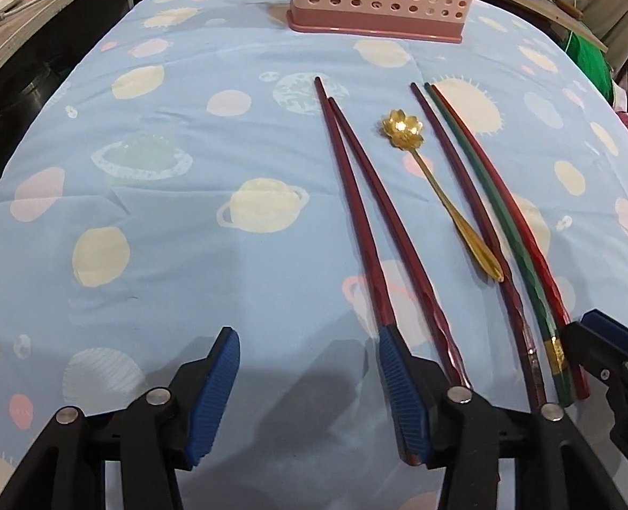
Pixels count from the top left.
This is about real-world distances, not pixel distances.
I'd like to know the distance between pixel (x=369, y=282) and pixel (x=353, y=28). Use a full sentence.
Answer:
The distance separating pixel (x=369, y=282) and pixel (x=353, y=28) is roughly 248 mm.
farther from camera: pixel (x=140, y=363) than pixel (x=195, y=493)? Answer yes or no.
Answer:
Yes
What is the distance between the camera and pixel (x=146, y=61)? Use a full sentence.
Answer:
In this image, the depth of pixel (x=146, y=61) is roughly 220 mm.
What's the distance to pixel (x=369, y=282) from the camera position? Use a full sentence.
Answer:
Seen from the camera, pixel (x=369, y=282) lies at a depth of 148 mm.
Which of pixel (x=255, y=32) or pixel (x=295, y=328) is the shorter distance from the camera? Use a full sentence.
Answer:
Of pixel (x=255, y=32) and pixel (x=295, y=328), nearest the camera position is pixel (x=295, y=328).
